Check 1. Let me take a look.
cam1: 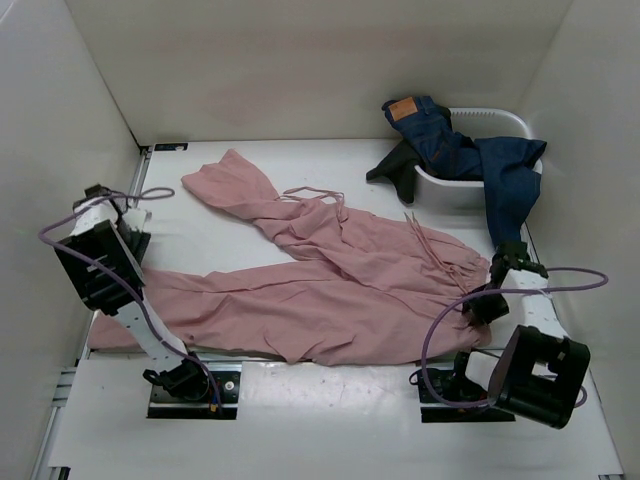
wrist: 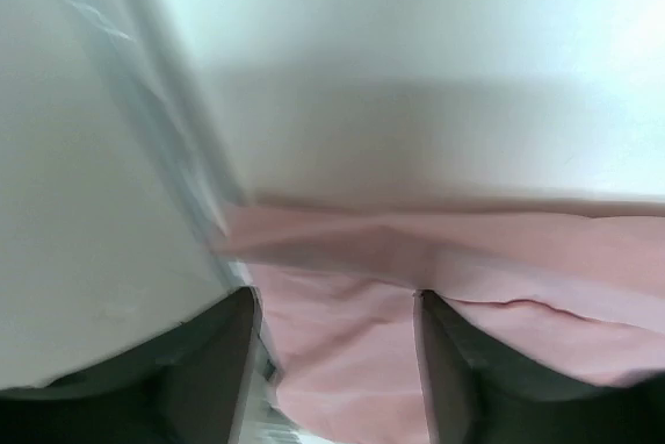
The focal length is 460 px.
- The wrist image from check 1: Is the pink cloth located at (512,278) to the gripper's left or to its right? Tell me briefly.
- Looks like right.
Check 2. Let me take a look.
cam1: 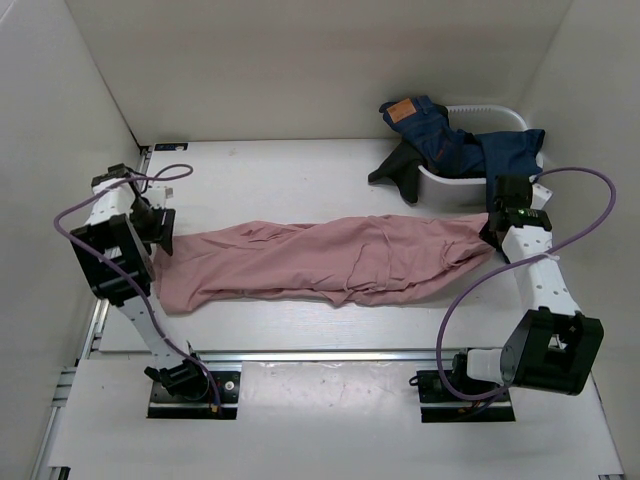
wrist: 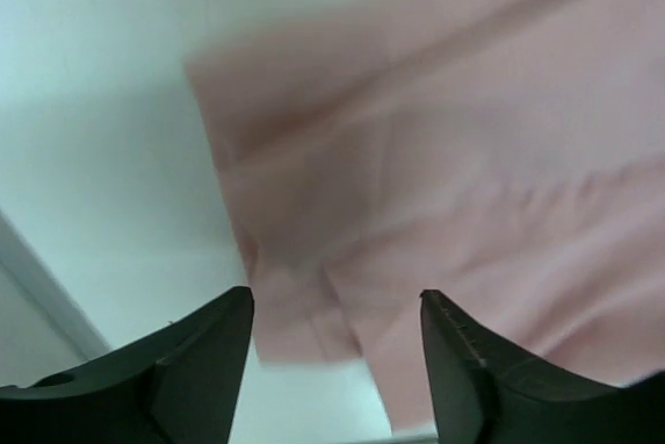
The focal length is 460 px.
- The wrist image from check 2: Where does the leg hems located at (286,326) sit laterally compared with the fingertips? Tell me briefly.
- Around 29 mm left.
